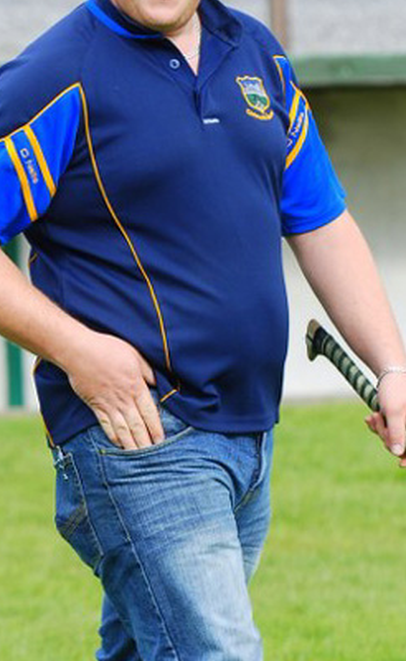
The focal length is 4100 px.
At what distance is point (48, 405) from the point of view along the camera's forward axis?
25.9 ft

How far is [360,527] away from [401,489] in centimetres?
171

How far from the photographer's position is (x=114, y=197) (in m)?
7.54

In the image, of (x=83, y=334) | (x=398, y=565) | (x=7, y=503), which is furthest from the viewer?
(x=7, y=503)

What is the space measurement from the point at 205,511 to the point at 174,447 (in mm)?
136

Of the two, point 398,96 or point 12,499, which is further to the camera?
point 398,96

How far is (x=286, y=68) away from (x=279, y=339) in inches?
25.1

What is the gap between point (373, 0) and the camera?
110 ft

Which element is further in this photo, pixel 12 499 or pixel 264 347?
pixel 12 499

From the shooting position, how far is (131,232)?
7.58 meters

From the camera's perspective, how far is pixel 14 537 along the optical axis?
18.8 meters

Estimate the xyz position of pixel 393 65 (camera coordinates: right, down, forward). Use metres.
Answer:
(1.41, -1.95, 30.25)

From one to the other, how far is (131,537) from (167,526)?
98 millimetres

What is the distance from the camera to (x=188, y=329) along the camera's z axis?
7636 mm

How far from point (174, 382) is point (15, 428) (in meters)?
19.1

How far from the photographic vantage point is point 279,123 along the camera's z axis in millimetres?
7935

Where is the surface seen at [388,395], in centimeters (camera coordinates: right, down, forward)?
(37, 13, 812)

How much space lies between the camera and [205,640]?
7.48 meters

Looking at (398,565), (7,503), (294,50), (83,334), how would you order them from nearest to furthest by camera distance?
(83,334)
(398,565)
(7,503)
(294,50)

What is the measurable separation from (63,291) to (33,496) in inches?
525

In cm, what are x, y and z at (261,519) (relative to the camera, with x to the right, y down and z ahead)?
(12, 38, 825)

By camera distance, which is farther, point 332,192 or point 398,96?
point 398,96

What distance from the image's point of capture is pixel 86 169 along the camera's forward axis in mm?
7540
